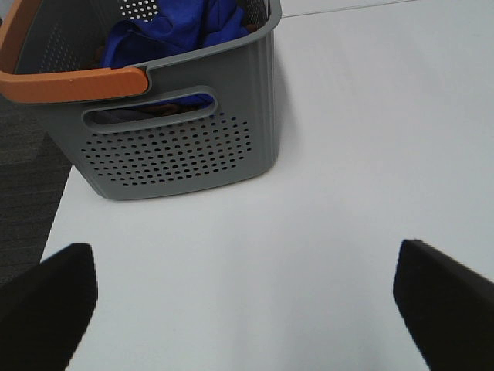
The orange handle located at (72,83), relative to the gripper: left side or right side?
left
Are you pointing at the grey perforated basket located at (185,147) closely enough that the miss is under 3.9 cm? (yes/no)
no
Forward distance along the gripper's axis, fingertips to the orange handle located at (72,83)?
about 21.0 cm
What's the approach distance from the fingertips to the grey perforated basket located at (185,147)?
about 27.1 cm
